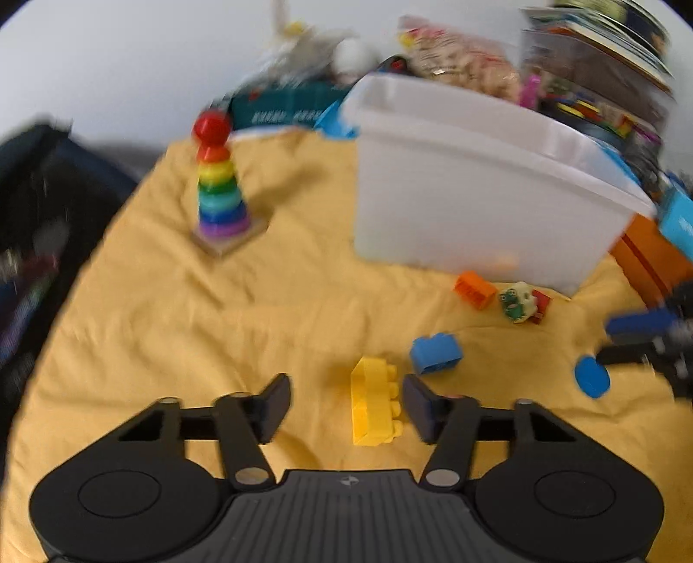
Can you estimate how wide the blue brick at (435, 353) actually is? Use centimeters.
2.4 centimeters or so.
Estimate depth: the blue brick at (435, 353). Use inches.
It's roughly 8.0 inches from the lens.
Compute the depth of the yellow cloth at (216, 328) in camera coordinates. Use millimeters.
211 millimeters from the camera.
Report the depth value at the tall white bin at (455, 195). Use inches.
Maybe 8.3 inches.
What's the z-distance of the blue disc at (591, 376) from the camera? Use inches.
Its depth is about 7.9 inches.
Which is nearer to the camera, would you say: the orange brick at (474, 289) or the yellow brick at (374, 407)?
Closer: the yellow brick
